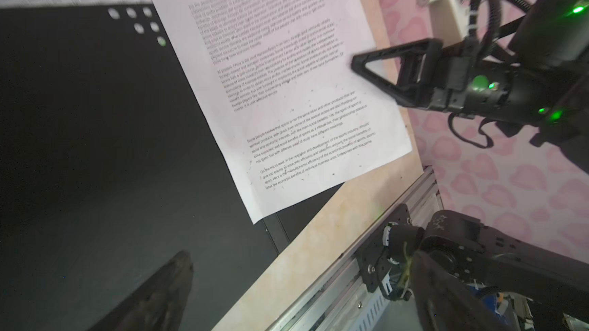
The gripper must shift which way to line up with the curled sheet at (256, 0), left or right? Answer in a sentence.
For alignment with the curled sheet at (256, 0), the direction of travel is left.
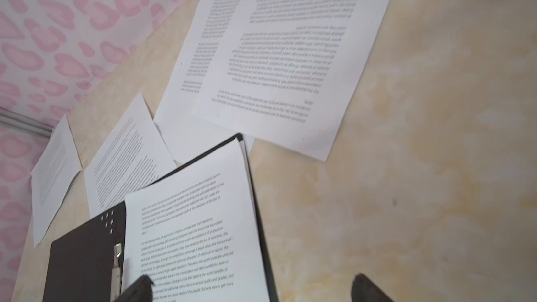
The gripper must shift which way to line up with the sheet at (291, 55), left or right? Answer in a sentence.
For alignment with the sheet at (291, 55), the direction of travel is right.
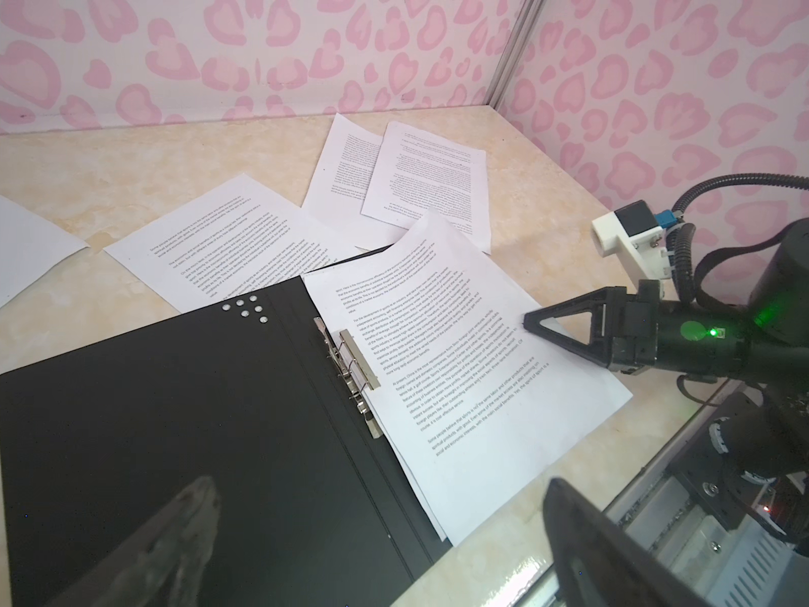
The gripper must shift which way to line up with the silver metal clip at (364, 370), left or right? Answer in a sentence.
For alignment with the silver metal clip at (364, 370), the direction of travel is left.
